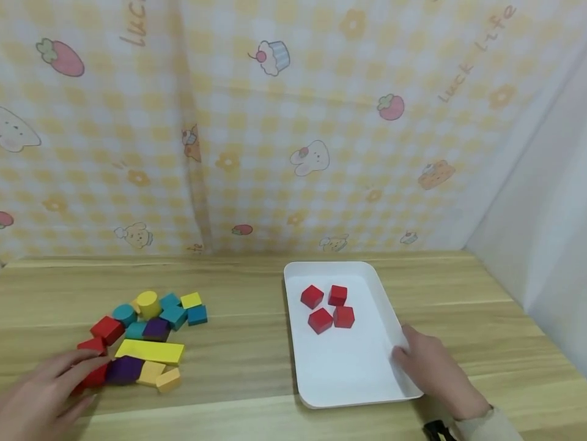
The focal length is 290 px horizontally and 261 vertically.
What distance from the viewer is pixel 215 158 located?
16.64 inches

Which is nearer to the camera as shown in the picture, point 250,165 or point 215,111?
point 215,111

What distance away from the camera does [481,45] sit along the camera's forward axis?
0.406 m

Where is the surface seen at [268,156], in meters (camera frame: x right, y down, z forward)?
(-0.038, -0.111, 0.442)

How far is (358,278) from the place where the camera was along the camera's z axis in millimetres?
558

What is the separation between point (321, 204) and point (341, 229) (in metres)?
0.095

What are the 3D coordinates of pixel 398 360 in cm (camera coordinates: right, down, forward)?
(16.0, 23.8, 43.8)

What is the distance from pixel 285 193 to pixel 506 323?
1.662ft

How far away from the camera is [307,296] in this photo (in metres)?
0.526

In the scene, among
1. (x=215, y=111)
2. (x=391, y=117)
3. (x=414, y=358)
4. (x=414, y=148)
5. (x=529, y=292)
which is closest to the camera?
(x=215, y=111)

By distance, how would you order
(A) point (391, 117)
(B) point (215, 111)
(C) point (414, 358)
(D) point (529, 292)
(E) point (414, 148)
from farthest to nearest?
1. (D) point (529, 292)
2. (E) point (414, 148)
3. (A) point (391, 117)
4. (C) point (414, 358)
5. (B) point (215, 111)

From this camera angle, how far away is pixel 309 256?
2.120ft

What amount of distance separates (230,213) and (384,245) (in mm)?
372

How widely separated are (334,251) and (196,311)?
1.060 ft

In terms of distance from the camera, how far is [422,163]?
1.728 feet

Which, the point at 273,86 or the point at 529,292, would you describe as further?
the point at 529,292

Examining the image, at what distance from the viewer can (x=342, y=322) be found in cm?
49.5

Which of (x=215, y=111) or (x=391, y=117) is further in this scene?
(x=391, y=117)

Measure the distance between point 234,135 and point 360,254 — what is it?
0.431 m

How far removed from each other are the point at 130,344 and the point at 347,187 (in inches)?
17.65

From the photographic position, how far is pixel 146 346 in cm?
41.9

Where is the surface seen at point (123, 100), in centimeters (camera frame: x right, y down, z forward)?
(-21.7, -17.0, 36.3)

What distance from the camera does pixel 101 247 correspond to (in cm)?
56.0
